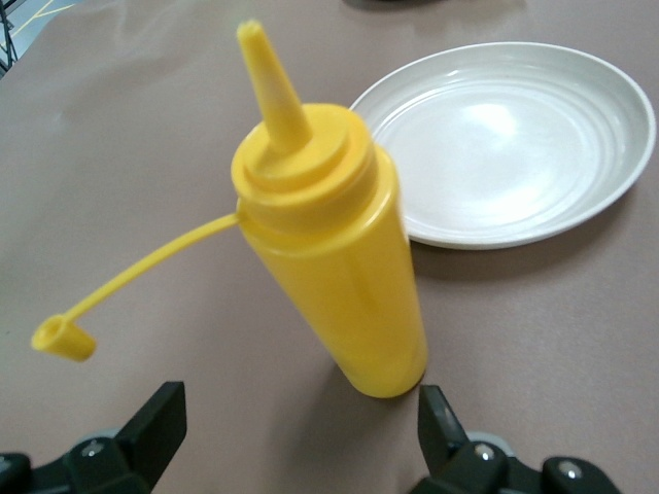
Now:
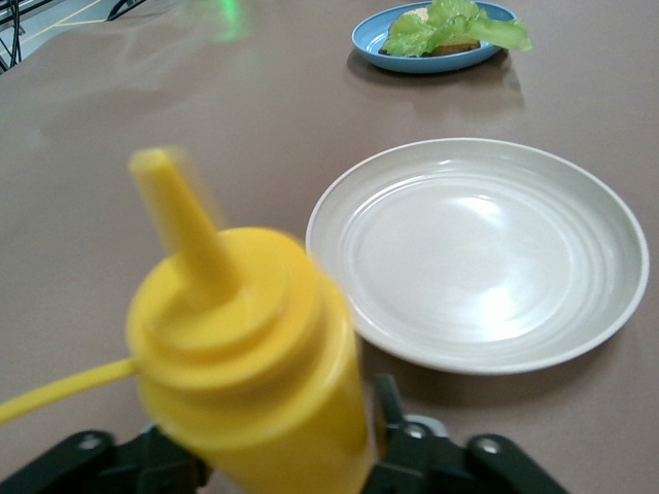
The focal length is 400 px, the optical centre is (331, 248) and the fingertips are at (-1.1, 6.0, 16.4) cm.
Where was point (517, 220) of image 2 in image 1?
[528, 115]
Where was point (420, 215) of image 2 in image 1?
[435, 127]
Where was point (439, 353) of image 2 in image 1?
[467, 234]
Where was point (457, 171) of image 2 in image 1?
[465, 80]
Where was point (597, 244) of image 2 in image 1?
[606, 122]
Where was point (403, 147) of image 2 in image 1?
[410, 65]
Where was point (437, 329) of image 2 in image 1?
[463, 221]
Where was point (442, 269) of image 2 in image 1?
[461, 170]
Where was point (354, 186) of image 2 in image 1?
[369, 109]
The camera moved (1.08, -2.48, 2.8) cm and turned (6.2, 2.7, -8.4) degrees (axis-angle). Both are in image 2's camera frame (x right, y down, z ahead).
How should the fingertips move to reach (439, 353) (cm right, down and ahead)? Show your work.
In image 1: (467, 234)
Lens distortion: small
Without the rotation = (467, 234) rotated by (-6.2, -2.7, 8.4) degrees = (444, 296)
Disparity in y = 296 − 353 = -57 px
Pixels from centre = 296 − 248 = 48 px
Depth = (focal length × move down − pixels from centre × move ahead) ÷ disparity = (400 × (-2.48) − 48 × 2.8) ÷ (-57) = (-992 − 134.4) ÷ (-57) = -1126.4 ÷ (-57) = 19.8 cm
Right of the camera = (x − centre x) × depth ÷ focal length = (439 − 331) × 19.8 ÷ 400 = 5.3 cm
Down from the camera = (y − centre y) × depth ÷ focal length = (353 − 248) × 19.8 ÷ 400 = 5.2 cm
Offset = (right, down, depth) − fingertips = (5.3, 5.2, 19.8) − (-1.1, 6.0, 16.4) = (6.4, -0.8, 3.4) cm
Is that point where the fingertips would close? no
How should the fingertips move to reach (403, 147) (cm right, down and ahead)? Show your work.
In image 1: (410, 65)
Lens distortion: small, but there's too little parallax to triangulate reliably
Depth ≈ 31.3 cm
Right of the camera = (x − centre x) × depth ÷ focal length = (403 − 331) × 31.3 ÷ 400 = 5.6 cm
Down from the camera = (y − centre y) × depth ÷ focal length = (147 − 248) × 31.3 ÷ 400 = -7.9 cm
Offset = (right, down, depth) − fingertips = (5.6, -7.9, 31.3) − (-1.1, 6.0, 16.4) = (6.7, -13.9, 14.9) cm
Is that point where the fingertips would close? no
